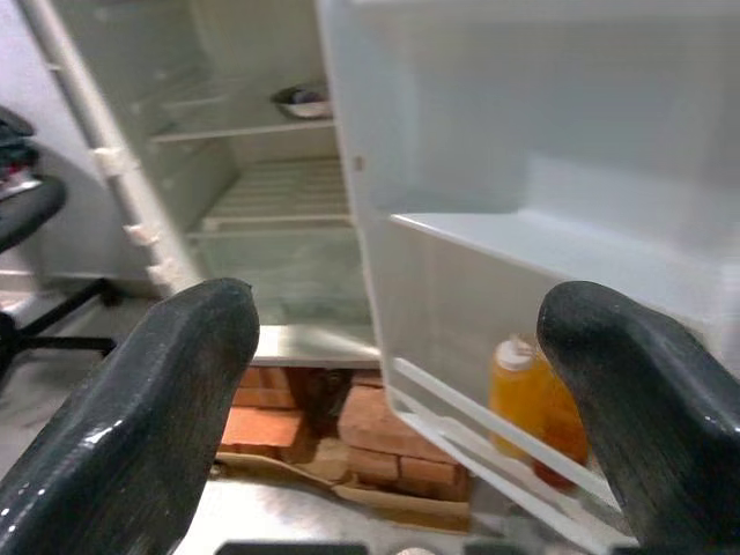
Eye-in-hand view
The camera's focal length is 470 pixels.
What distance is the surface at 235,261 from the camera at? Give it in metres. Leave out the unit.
0.866
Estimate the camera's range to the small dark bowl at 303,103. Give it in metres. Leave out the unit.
0.686
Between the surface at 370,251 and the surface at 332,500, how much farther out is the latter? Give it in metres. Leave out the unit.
0.352
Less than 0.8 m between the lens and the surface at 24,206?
no
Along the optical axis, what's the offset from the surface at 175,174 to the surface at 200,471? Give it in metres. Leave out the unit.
-0.737
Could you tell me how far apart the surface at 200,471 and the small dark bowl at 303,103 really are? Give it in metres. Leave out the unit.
0.675
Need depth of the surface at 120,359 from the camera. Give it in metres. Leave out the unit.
0.065
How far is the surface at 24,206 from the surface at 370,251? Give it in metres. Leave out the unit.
0.945
